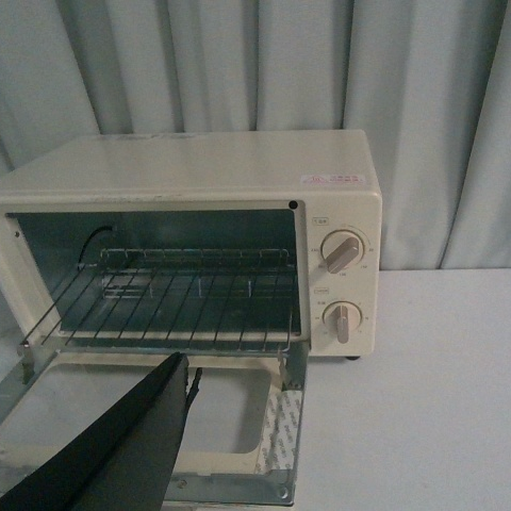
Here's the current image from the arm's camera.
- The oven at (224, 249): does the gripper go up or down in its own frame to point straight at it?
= down
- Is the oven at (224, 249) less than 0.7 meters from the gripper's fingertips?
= yes
